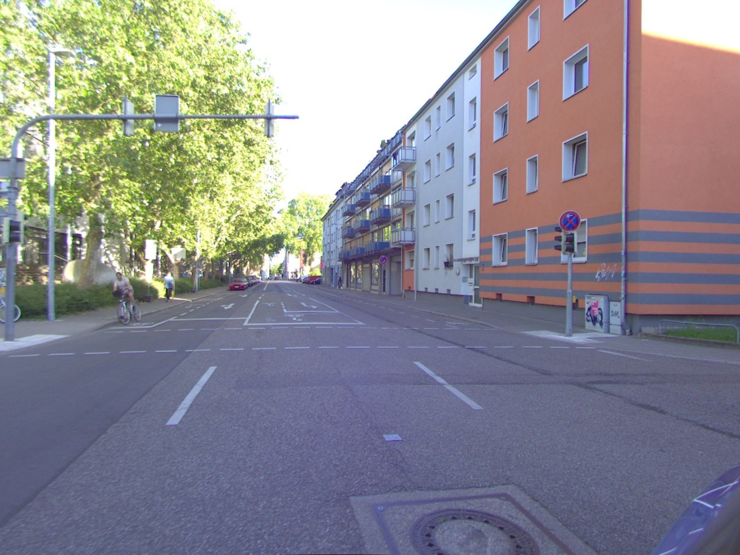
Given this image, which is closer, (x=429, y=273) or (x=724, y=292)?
(x=724, y=292)

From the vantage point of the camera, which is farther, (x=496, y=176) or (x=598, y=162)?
(x=496, y=176)

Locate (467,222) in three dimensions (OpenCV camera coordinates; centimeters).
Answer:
(505, -276, 2437)

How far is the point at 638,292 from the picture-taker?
13290mm

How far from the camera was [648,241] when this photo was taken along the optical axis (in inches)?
519

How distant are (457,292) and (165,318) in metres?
15.1

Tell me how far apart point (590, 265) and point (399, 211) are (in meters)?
23.0

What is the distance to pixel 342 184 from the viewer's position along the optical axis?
68796 millimetres

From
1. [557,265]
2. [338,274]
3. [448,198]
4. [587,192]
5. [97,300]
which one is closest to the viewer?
[587,192]

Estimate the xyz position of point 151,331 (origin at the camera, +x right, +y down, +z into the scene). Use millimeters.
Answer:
(-6236, 1479, 12689)

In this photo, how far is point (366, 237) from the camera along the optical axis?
49.9m

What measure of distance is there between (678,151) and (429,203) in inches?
698

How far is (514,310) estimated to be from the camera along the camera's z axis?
20081mm

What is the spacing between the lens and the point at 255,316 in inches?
698

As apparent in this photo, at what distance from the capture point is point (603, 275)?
14.6 meters

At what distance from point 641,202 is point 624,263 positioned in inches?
67.9

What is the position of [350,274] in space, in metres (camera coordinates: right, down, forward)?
(-2.53, -0.39, 58.76)

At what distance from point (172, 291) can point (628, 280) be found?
2941 cm

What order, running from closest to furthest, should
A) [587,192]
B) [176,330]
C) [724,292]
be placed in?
1. [176,330]
2. [724,292]
3. [587,192]

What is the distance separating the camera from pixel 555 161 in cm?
1698

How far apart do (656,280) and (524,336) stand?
3910 mm

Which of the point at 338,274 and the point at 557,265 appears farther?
the point at 338,274

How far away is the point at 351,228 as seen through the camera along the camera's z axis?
2161 inches
